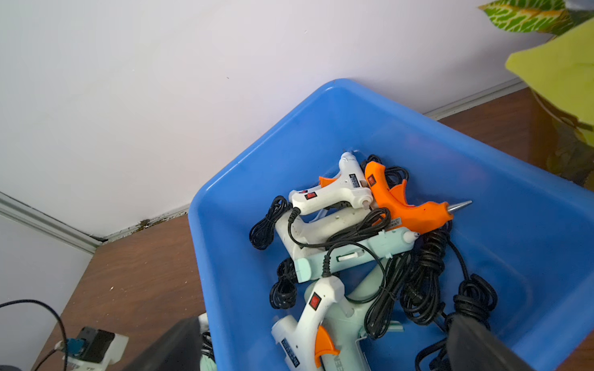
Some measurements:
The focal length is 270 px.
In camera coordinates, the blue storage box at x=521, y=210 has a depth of 220 millimeters.
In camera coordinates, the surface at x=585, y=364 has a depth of 216 millimeters.
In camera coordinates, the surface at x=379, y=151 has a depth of 396 millimeters.
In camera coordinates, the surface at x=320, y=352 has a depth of 271 millimeters.
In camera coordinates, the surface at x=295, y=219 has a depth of 392 millimeters.
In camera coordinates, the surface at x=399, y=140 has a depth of 331 millimeters.
